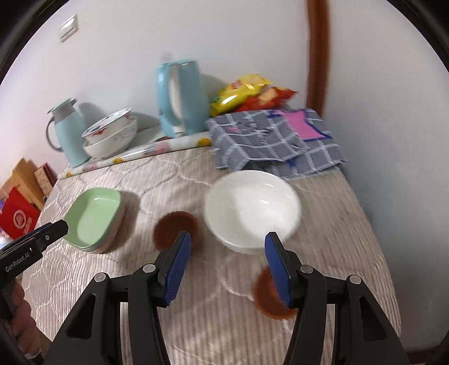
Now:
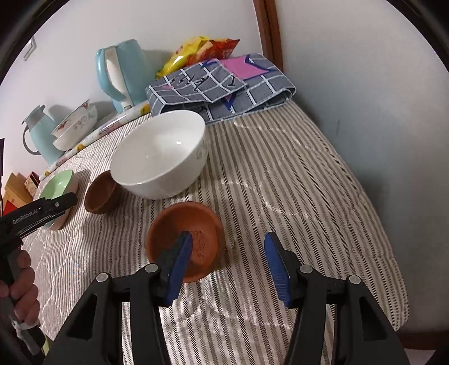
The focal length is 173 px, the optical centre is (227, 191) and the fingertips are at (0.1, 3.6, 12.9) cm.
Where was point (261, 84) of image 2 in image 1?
[320, 150]
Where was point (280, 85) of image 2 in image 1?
[335, 156]
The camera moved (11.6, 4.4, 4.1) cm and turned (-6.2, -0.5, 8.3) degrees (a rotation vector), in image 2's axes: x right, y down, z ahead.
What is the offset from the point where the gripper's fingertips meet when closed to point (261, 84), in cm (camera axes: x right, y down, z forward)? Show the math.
Match in image 1: (320, 150)
Lens distortion: too large to triangulate
Depth ~ 25.9 cm
Right of the camera ~ 5.9 cm
Down from the camera ~ -18.8 cm
Offset = (right, down, depth) - fingertips = (5.9, -18.8, 25.9) - (0.1, 3.6, 12.9) = (5.8, -22.4, 13.0) cm
Between the fingers? no
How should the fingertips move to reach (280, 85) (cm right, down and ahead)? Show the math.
Match in image 1: (335, 156)
Lens distortion: too large to triangulate
Depth ~ 23.8 cm
Right of the camera ~ 8.7 cm
Down from the camera ~ -17.4 cm
Offset = (right, down, depth) - fingertips = (8.7, -17.4, 23.8) - (0.1, 3.6, 12.9) = (8.6, -21.0, 10.9) cm
Between the fingers? no
